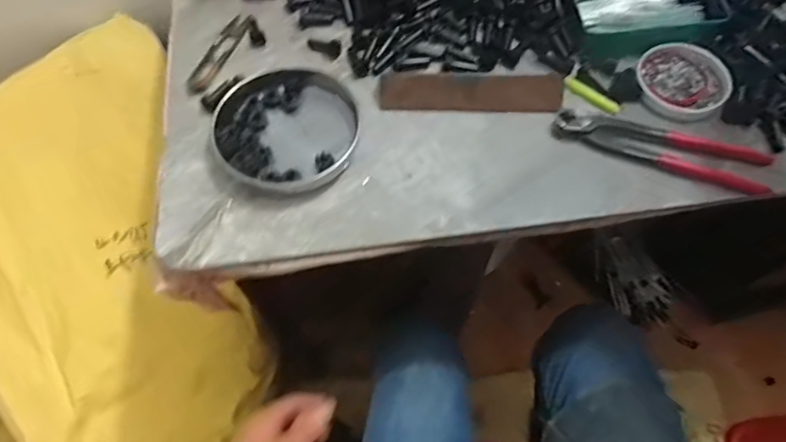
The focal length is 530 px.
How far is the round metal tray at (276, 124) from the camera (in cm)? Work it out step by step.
Edges: (211, 131), (359, 130)
Actual size parallel to the image plane ≈ 14.4 cm
Apparent size = √((359 − 211)² + (131 − 130)²) = 148 px
Depth = focal length × actual size ÷ apparent size = 530 × 14.4 ÷ 148 = 51.6 cm
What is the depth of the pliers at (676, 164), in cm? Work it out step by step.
Edges: (551, 128), (770, 187)
Actual size parallel to the image plane ≈ 20.8 cm
Apparent size = √((770 − 551)² + (187 − 128)²) = 227 px
Depth = focal length × actual size ÷ apparent size = 530 × 20.8 ÷ 227 = 48.6 cm
